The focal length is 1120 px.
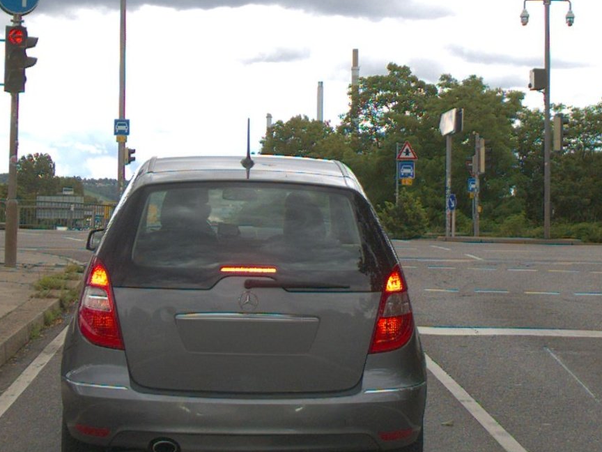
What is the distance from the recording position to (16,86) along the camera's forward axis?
14.9m

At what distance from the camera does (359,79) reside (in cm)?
7655

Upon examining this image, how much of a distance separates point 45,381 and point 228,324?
11.9ft

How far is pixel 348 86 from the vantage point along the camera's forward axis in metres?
76.6

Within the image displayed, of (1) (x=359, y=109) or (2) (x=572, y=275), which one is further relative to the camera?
(1) (x=359, y=109)

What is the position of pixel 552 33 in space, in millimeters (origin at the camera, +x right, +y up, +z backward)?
(6625, 4839, -29682)

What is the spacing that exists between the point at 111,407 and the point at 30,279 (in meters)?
8.93

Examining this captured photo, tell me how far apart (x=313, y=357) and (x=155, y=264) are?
837mm

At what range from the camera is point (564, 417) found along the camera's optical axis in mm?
7337

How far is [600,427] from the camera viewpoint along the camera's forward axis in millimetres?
7097

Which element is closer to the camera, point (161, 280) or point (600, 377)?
point (161, 280)

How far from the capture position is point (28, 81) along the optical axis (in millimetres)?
14875

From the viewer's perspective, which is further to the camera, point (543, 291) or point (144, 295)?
point (543, 291)

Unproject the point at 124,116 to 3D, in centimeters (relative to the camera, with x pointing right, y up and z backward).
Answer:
(-725, 426, -4582)

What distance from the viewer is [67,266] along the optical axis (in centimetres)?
1567

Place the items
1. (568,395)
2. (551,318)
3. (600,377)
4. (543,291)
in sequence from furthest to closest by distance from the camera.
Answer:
(543,291) → (551,318) → (600,377) → (568,395)

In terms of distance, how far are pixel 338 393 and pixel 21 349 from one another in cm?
466

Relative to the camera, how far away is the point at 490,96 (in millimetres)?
60520

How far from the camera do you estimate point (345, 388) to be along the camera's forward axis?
5.03 m

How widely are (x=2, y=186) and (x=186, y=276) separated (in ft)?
112

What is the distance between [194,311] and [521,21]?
2588cm

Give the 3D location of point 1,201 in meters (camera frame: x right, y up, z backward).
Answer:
(-10.11, 0.79, -37.69)

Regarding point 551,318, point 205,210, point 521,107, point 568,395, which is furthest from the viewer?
point 521,107
